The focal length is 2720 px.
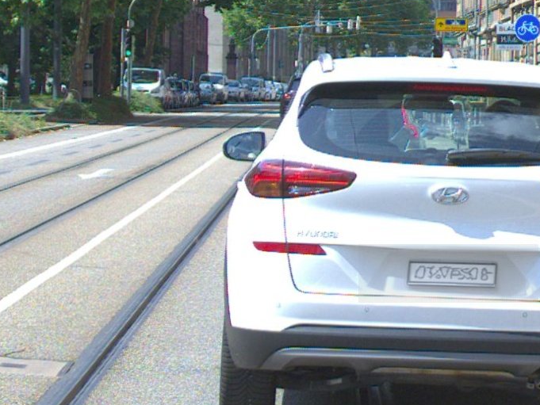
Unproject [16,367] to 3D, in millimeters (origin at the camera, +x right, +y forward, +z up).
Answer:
(-1345, 14543, -870)

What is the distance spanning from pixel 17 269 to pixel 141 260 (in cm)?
180

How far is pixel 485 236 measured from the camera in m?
10.5

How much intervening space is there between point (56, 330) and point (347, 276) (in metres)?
5.99

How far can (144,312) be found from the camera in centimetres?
1800

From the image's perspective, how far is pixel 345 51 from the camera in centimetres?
1071

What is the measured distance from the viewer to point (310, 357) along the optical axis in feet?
34.6

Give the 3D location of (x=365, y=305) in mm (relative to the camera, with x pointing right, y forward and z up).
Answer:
(373, 10597, -400)

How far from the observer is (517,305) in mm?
10452

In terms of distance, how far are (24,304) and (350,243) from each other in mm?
7849

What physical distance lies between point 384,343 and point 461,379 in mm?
328

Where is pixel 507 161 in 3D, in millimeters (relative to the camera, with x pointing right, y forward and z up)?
(944, 10761, 161)

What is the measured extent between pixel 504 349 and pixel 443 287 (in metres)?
0.34

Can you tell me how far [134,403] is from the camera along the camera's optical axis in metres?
13.2

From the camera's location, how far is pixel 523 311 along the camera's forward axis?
34.6ft

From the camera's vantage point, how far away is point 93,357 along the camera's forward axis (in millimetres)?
15105

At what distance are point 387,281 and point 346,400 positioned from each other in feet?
2.73

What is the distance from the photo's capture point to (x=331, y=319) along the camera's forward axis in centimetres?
1060
